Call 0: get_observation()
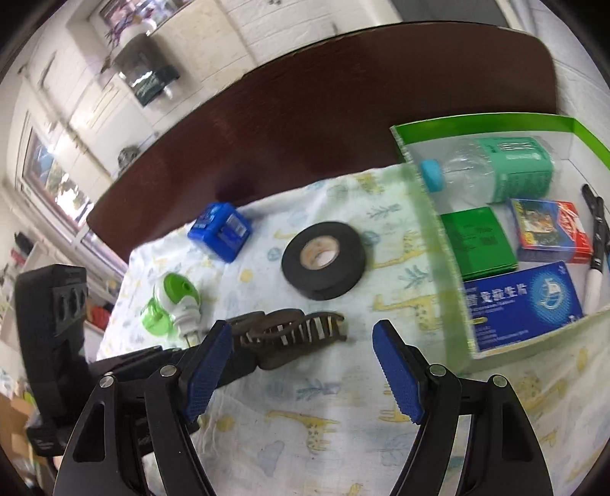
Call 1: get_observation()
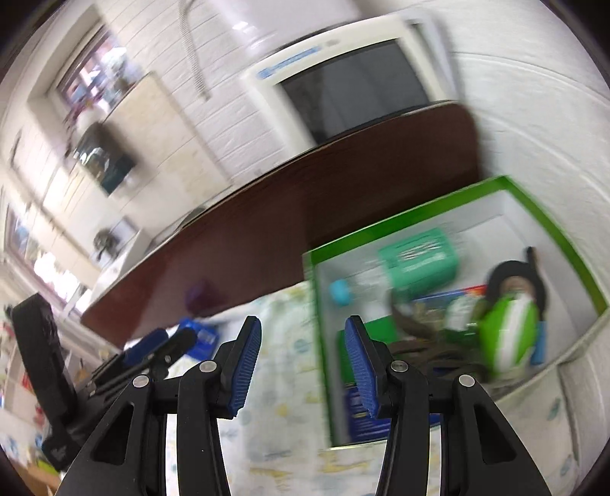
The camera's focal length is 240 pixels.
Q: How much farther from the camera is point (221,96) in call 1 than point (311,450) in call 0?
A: 42.0 cm
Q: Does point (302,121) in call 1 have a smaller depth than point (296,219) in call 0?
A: Yes
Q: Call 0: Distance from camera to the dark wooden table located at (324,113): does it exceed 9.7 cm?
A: Yes
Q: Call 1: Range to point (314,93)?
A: 20.0 cm
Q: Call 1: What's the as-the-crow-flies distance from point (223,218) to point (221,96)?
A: 56.1 cm
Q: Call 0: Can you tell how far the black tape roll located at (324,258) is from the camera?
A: 19.6 cm
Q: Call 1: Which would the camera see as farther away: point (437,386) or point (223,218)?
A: Point (223,218)
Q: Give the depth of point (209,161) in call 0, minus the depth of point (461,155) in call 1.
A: 5.1 cm
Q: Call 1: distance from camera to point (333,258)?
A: 26.6 cm
